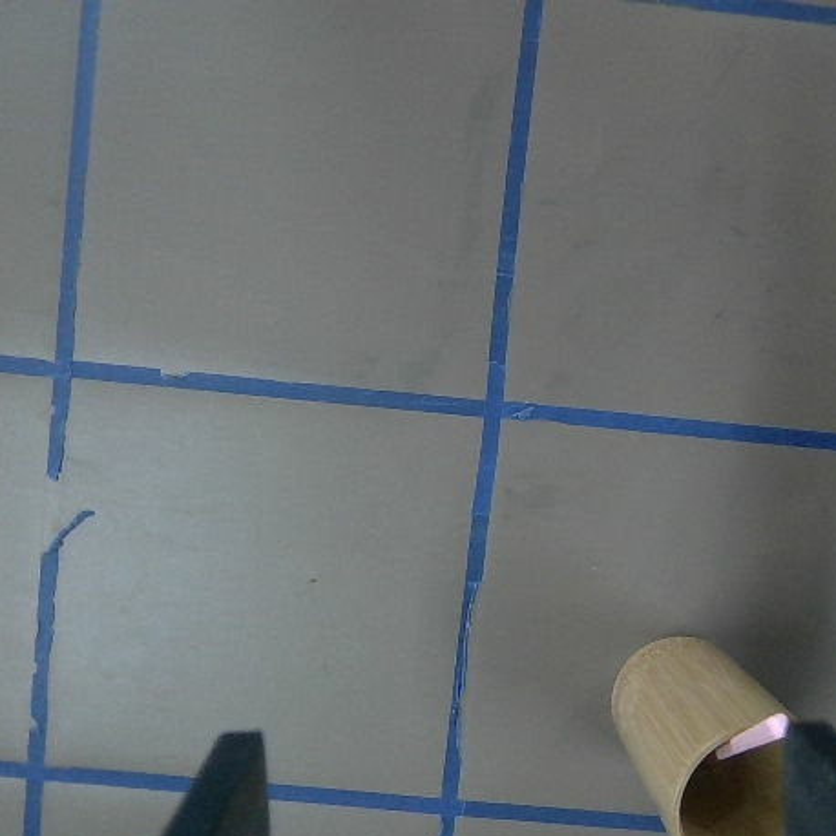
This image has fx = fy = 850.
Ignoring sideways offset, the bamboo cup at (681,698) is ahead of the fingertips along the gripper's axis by 10 inches.
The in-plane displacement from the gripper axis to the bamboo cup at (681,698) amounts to 4 inches right and 4 inches down.
